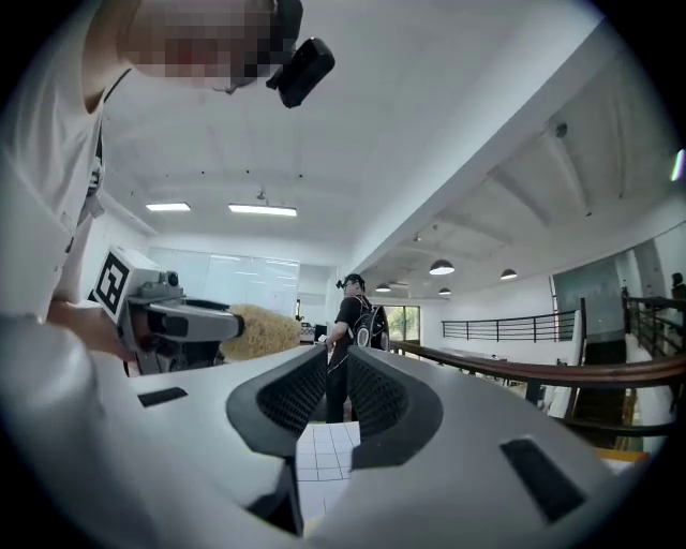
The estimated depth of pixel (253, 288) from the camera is 3.46 m.
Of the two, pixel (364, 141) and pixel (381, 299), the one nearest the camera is pixel (364, 141).
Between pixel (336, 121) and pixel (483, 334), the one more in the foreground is pixel (336, 121).
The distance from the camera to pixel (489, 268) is 4.91 m.
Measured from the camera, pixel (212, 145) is 2.00 m away.
